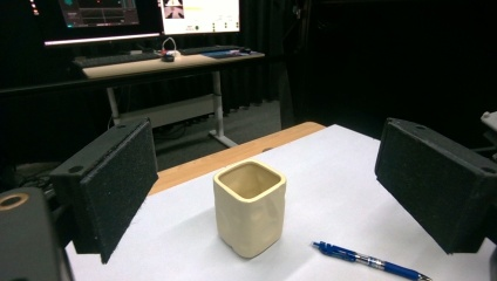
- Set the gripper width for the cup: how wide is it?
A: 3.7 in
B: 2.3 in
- A
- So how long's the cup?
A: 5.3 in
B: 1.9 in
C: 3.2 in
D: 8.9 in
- A
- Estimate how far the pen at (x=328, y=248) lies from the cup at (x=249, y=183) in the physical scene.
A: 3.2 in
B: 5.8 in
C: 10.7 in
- B
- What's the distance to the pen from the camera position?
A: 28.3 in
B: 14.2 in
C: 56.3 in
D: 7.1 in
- B
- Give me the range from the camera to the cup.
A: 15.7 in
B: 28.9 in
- A
